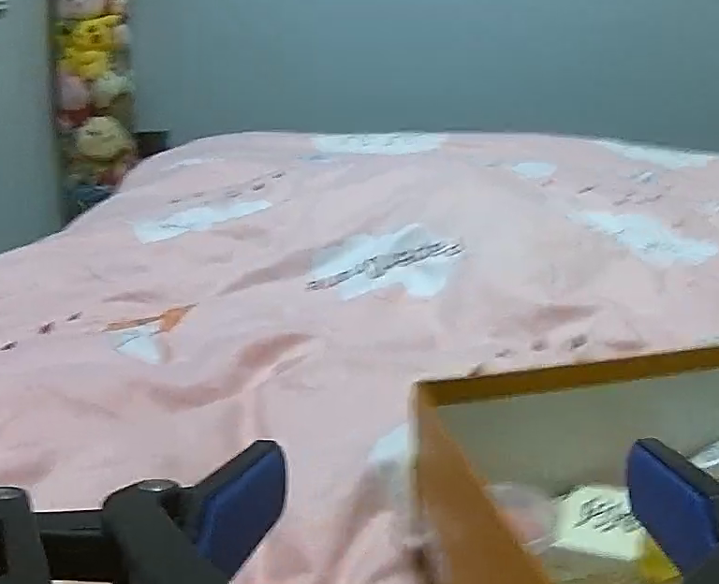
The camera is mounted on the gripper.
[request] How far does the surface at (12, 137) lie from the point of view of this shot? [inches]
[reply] The depth is 75.1 inches.
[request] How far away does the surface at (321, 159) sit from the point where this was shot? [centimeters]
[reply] Looks like 115.1 centimeters.
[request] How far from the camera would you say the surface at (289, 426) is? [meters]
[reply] The surface at (289, 426) sits about 0.470 meters away.
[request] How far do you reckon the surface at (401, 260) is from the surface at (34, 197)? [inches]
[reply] About 67.9 inches, straight-line.
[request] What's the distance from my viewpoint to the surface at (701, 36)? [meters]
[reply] Its depth is about 1.989 meters.
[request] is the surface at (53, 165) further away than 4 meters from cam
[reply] No
